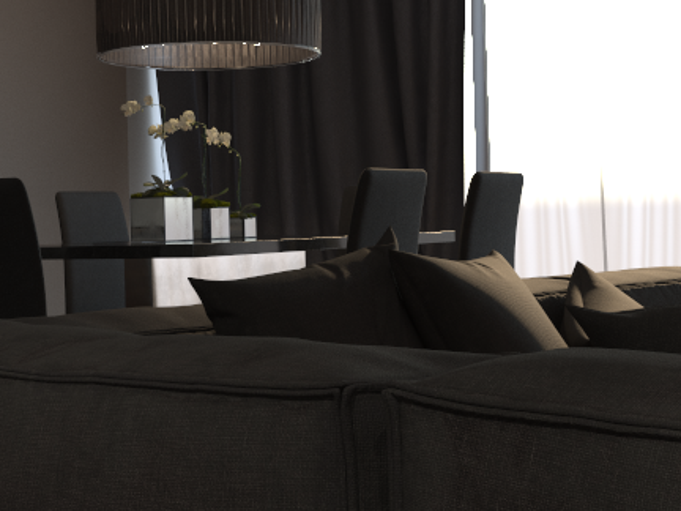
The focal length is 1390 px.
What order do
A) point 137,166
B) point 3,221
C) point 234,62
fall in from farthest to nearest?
point 137,166 > point 234,62 > point 3,221

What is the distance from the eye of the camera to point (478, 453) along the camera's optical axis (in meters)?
1.10

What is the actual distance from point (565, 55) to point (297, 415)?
6130mm

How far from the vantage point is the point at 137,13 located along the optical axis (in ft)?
15.1

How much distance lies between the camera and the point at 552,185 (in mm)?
7199

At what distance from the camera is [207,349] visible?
144 centimetres

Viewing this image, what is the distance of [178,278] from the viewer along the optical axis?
4.68 meters

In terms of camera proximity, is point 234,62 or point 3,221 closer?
point 3,221

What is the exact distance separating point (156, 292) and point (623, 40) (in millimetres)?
3419

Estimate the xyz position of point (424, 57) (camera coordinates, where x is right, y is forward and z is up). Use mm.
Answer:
(453, 7367, 1060)

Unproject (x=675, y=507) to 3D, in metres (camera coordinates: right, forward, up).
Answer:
(0.23, 0.98, -0.18)

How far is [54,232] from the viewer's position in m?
7.32

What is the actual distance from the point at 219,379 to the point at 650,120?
588 centimetres

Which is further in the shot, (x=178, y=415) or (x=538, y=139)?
(x=538, y=139)

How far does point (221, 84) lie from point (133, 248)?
12.7ft

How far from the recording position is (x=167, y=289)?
4627mm

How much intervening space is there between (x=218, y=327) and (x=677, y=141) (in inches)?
201

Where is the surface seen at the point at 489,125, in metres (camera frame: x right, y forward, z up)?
(0.79, 7.34, 0.69)

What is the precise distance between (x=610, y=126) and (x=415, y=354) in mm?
5850

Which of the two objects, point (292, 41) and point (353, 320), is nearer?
point (353, 320)

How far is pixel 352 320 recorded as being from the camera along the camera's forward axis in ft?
7.20

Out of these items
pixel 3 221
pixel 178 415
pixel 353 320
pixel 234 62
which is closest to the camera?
pixel 178 415

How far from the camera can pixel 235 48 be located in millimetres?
4761
